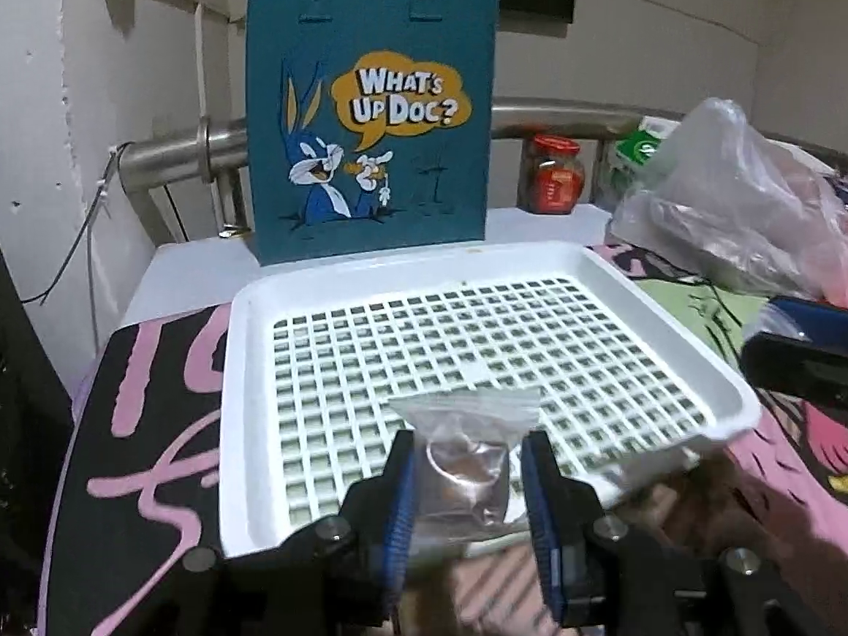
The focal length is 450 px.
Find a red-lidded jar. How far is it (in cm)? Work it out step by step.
Position in the image: (553, 173)
Endpoints: (519, 172), (584, 178)
Apparent size = sqrt((584 - 519)^2 + (178 - 172)^2) = 65 px
True size ≈ 8.8 cm
Distance = focal length * true size / apparent size = 450 * 8.8 / 65 = 60.9 cm
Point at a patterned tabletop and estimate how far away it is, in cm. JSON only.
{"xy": [142, 417], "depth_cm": 24.5}
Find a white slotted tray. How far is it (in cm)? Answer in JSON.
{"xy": [243, 389], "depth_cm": 23.4}
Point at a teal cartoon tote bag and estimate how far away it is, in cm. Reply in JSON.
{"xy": [373, 112], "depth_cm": 41.2}
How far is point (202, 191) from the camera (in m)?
0.78
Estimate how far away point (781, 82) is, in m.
1.76
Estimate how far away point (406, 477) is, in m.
0.10
